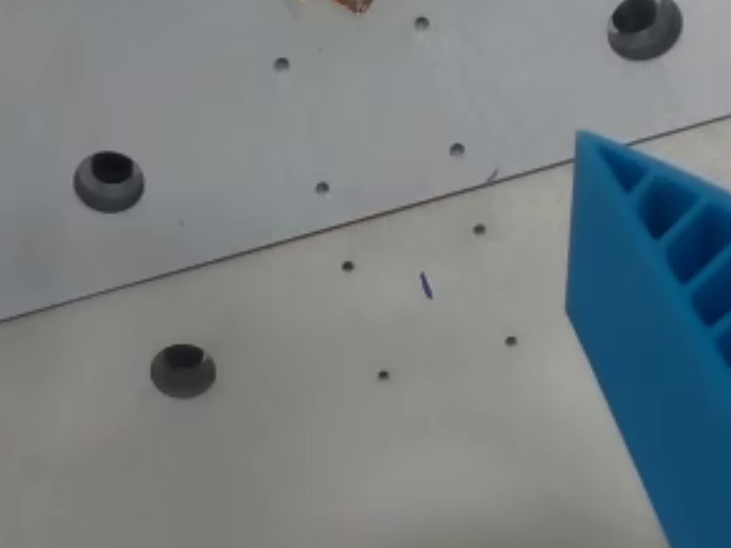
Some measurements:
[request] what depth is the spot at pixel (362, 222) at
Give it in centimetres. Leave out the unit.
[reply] 40.1
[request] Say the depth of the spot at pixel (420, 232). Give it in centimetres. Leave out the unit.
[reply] 40.3
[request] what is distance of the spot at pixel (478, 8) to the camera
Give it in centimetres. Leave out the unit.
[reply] 37.4
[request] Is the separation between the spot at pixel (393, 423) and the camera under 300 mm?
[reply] no
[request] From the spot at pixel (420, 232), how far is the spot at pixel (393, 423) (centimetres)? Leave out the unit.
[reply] 6.2
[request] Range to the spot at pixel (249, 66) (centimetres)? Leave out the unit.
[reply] 37.6
